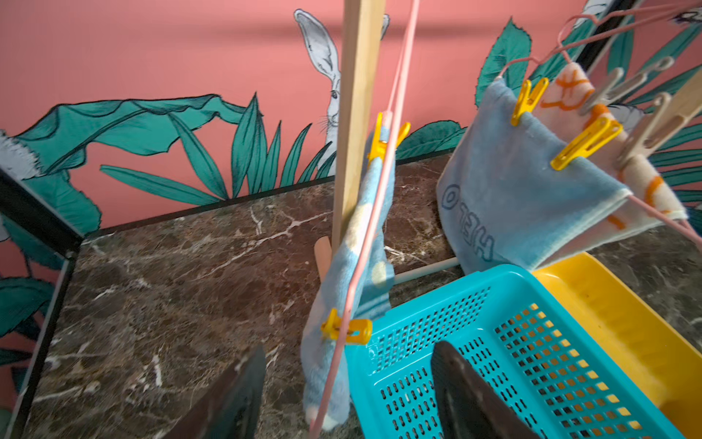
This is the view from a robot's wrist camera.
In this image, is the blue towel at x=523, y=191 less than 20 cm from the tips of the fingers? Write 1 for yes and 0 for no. 0
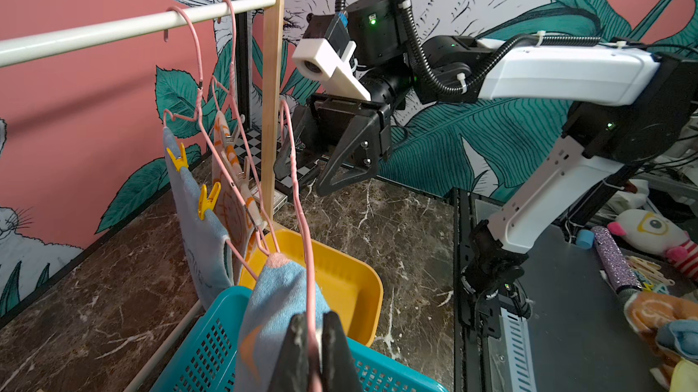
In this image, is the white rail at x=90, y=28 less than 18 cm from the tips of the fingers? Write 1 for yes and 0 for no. 0
